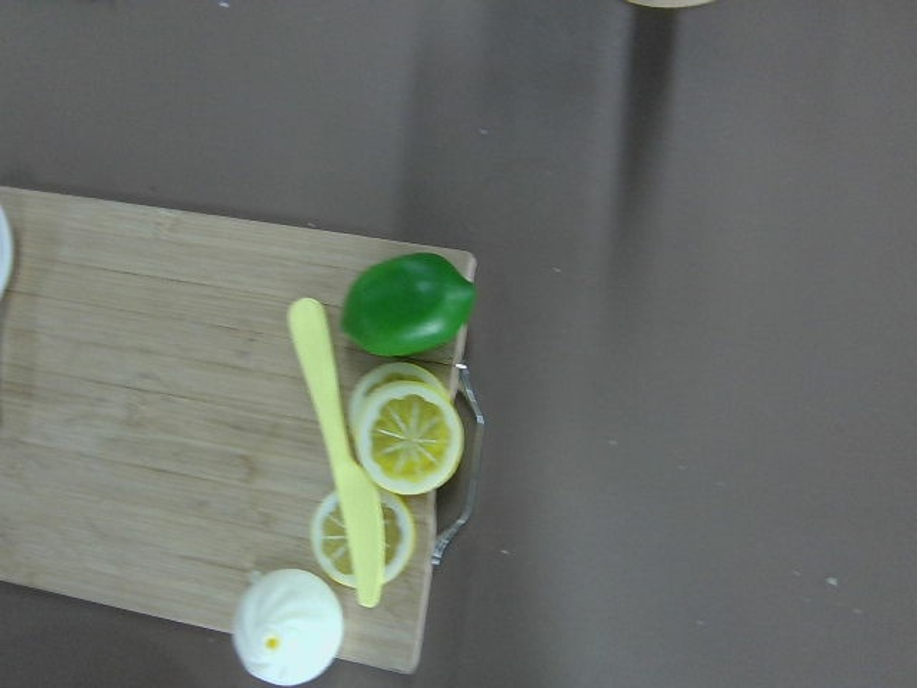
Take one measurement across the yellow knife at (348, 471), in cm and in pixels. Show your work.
Real size: about 17.0 cm
Edge pixels: (305, 298), (380, 595)
Size in the image = sqrt((380 - 305)^2 + (595 - 298)^2) = 306 px
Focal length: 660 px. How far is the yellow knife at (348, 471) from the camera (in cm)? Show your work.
Distance from the camera = focal length * real size / size in the image = 660 * 17.0 / 306 = 36.7 cm
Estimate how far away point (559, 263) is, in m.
0.381
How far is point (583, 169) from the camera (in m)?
0.381
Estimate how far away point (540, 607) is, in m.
0.377
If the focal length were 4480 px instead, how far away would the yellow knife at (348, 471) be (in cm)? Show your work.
Distance from the camera = focal length * real size / size in the image = 4480 * 17.0 / 306 = 248.9 cm
